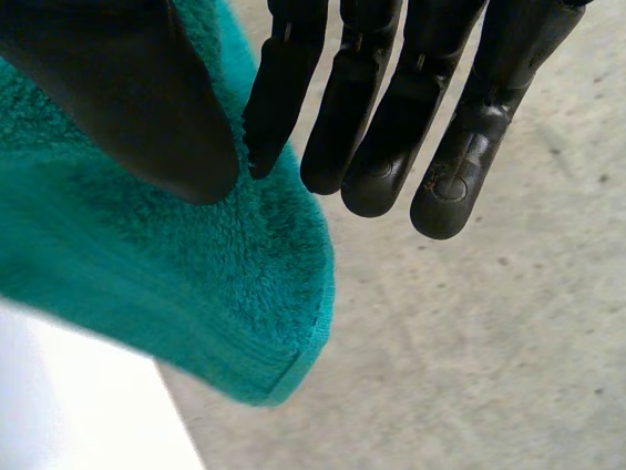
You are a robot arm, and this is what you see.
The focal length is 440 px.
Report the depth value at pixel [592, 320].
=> 512 millimeters
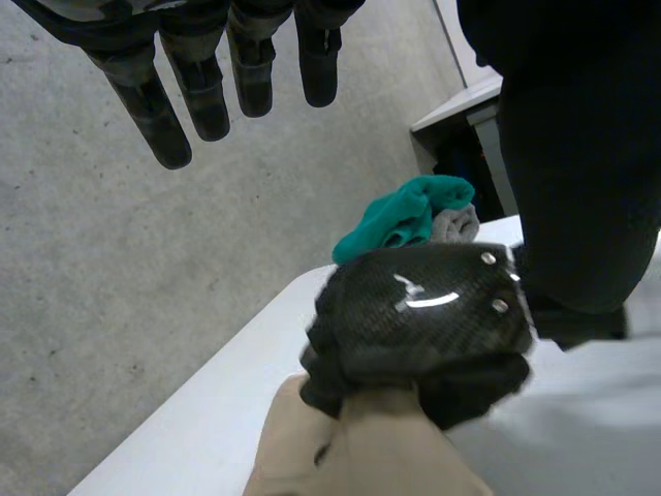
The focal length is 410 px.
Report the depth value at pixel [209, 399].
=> 592 millimeters
